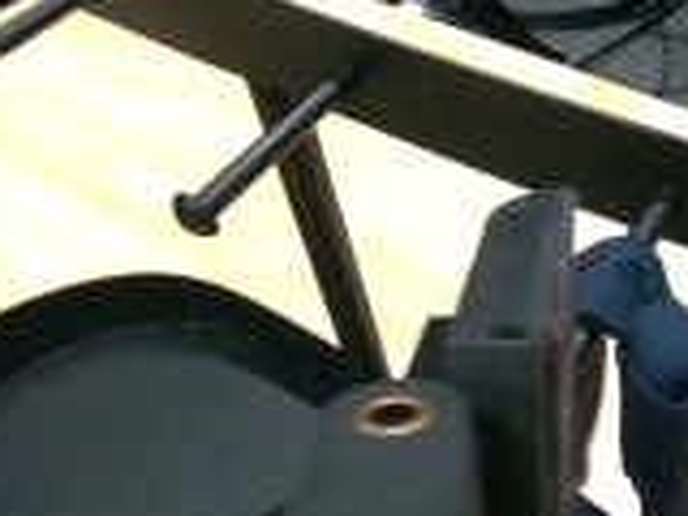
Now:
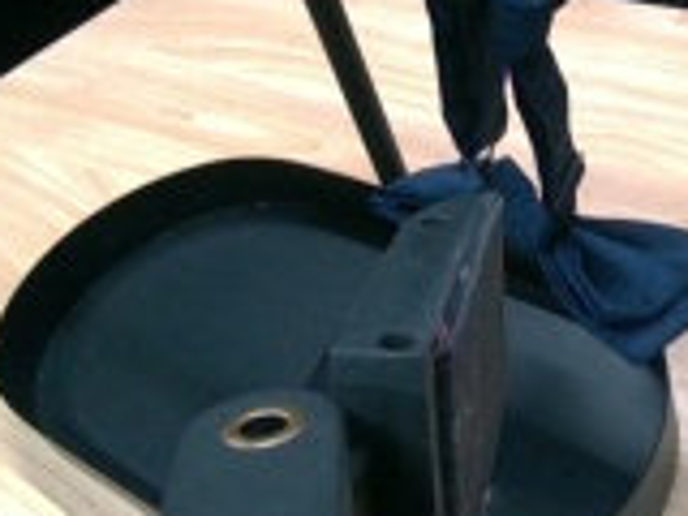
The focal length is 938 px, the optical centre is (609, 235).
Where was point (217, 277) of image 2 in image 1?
[123, 426]
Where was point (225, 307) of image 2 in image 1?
[130, 475]
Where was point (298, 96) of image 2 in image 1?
hidden
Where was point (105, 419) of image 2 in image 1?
out of view
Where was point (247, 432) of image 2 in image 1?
on the gripper
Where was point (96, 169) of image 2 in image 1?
out of view
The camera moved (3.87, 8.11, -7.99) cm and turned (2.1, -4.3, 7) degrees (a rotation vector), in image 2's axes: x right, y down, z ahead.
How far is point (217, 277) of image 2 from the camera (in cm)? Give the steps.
Same point in image 1: (123, 426)
Lens distortion: small
Corrected for the turn = (123, 426) rotated by (-2.1, 4.3, -7) degrees = (233, 507)
Parallax in y = 507 - 277 = 230 px
Pixels from centre = 507 - 235 = 272 px
Depth = (focal length · move down - pixels from centre · move ahead) / parallax = (938 · 8.11 - 272 · (-7.99)) / 230 = (7607.18 - (-2173.28)) / 230 = 9780.46 / 230 = 42.5 cm
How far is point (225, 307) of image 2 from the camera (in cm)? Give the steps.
Same point in image 1: (130, 475)
Lens distortion: small
Corrected for the turn = (130, 475) rotated by (-2.1, 4.3, -7) degrees = (244, 555)
Parallax in y = 555 - 307 = 248 px
Pixels from centre = 555 - 235 = 320 px
Depth = (focal length · move down - pixels from centre · move ahead) / parallax = (938 · 8.11 - 320 · (-7.99)) / 248 = (7607.18 - (-2556.8)) / 248 = 10163.98 / 248 = 41.0 cm
